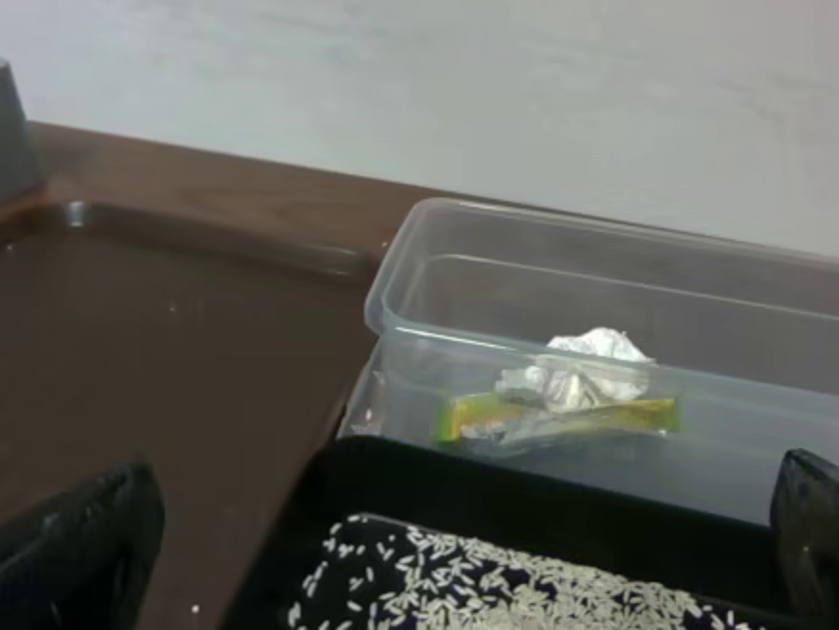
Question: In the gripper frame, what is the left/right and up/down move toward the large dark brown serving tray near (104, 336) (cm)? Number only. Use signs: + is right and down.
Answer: -21.1, 11.2

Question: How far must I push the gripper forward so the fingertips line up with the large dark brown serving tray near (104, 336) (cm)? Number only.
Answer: 25.0

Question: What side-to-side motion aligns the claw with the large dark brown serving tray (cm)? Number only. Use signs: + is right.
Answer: -21.1

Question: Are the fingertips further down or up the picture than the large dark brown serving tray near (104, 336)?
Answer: down

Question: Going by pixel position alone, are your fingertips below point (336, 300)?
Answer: yes

